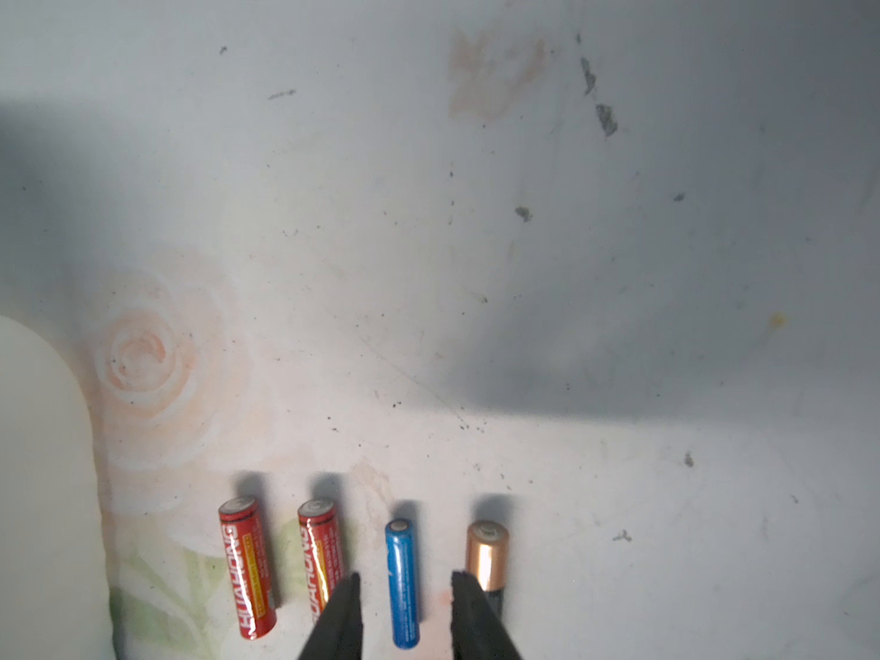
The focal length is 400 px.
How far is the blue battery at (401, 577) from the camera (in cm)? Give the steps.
True span ≈ 4.6 cm
Endpoints: (398, 518), (406, 649)
Span in pixels = √((406 − 398)² + (649 − 518)²) = 131 px
Depth = focal length × true span / span in pixels = 400 × 4.6 / 131 = 14.0 cm
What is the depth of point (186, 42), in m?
0.13
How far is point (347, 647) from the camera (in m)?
0.07
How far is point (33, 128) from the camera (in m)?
0.14
